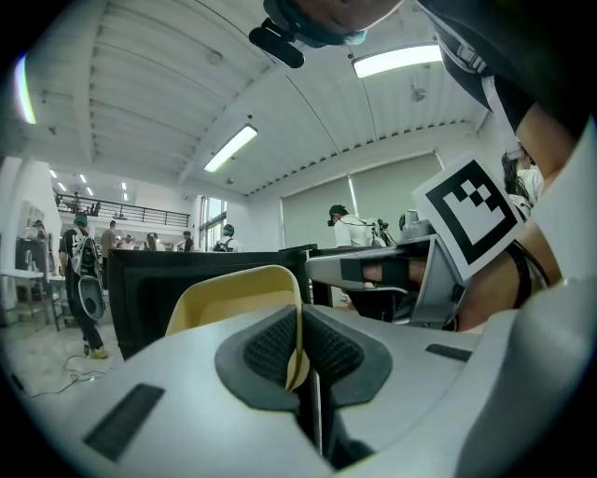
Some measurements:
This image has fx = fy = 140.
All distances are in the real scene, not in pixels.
the spot at pixel (397,185) distance from the spot at pixel (314,232): 6.7ft.
lens-to-container near (232,294) distance: 0.5ft.
the spot at pixel (251,115) camera depth: 5.4ft.
deeper object, the spot at pixel (324,242) vs the spot at pixel (281,140): The spot at pixel (324,242).
the spot at pixel (397,185)/the spot at pixel (314,232) farther from lens: The spot at pixel (314,232).
